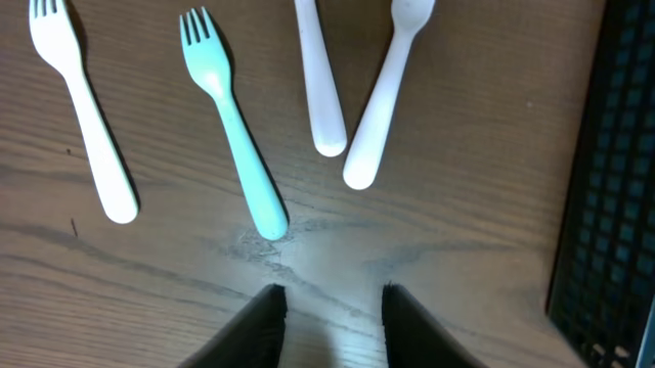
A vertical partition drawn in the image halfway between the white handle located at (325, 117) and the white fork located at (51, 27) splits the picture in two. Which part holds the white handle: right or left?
right
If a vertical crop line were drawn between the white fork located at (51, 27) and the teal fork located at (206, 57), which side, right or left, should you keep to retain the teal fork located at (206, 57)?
right
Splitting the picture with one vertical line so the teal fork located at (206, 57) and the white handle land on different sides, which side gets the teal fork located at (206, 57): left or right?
left
